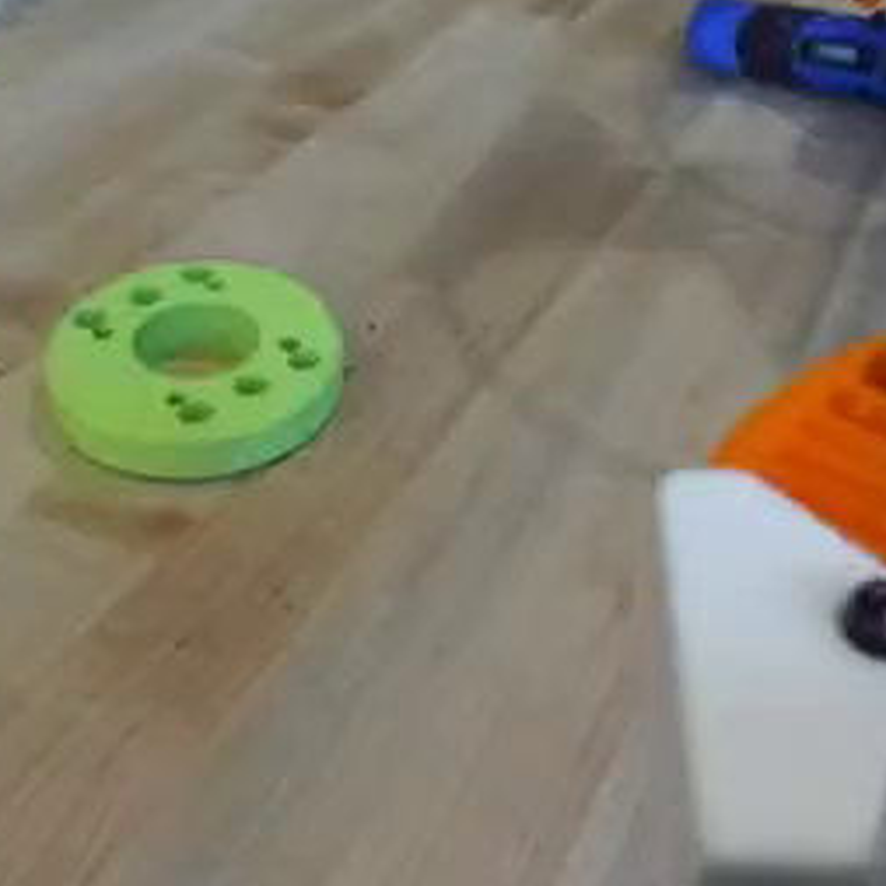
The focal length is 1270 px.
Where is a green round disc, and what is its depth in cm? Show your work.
Pixel: (190, 362)
Edges: (47, 371), (341, 371)
Size in the image = 341 − 47 = 294 px
Actual size ≈ 8.6 cm
Distance = focal length × actual size / size in the image = 1270 × 8.6 / 294 = 37.1 cm
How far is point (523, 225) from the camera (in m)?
0.505
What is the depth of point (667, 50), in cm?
64.6
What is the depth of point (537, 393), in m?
0.425
